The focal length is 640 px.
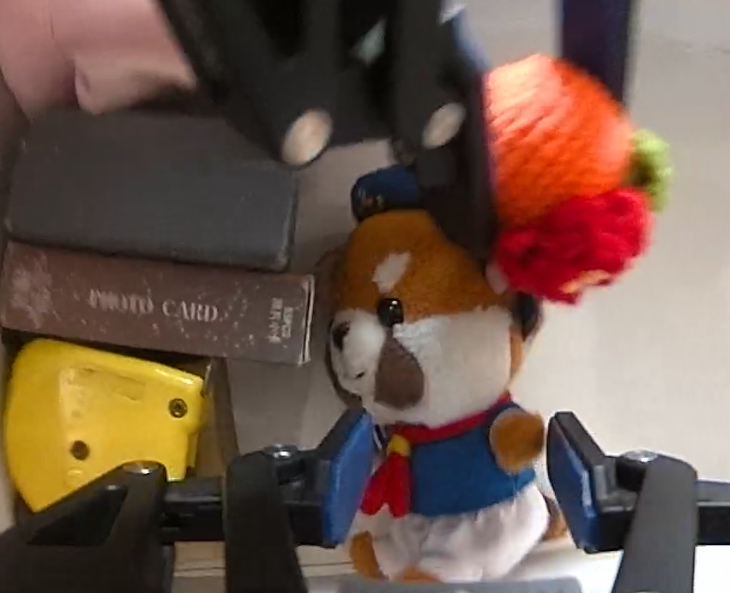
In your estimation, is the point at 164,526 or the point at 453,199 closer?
the point at 164,526

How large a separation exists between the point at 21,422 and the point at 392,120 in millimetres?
139

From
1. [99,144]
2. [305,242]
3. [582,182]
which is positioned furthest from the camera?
[305,242]

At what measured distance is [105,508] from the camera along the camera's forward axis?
0.282 ft

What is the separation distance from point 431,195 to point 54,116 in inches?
4.27

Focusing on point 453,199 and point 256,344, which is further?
point 256,344

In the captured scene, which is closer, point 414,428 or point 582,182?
point 582,182

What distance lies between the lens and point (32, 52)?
0.496 ft

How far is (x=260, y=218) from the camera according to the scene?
168mm

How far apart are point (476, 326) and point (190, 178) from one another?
0.285ft

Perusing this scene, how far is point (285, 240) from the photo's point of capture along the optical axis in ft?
0.56

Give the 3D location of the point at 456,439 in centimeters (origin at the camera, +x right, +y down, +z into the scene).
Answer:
(2.5, 4.0, 17.7)

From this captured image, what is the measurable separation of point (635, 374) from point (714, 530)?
0.17 meters

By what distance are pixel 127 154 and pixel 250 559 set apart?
0.13 meters

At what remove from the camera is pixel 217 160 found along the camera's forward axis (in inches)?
6.58

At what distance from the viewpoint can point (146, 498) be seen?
86 mm

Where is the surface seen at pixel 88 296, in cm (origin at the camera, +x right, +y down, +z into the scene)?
(-7.8, 0.0, 16.9)

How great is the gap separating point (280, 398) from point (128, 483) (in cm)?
13.6

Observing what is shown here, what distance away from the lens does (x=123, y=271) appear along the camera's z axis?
0.17 metres

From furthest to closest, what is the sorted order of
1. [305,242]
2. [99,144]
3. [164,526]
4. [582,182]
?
1. [305,242]
2. [99,144]
3. [582,182]
4. [164,526]

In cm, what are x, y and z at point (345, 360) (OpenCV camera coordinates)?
(-0.6, 1.8, 18.0)

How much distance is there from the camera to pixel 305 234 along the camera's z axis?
0.23 metres

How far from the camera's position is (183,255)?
167 mm
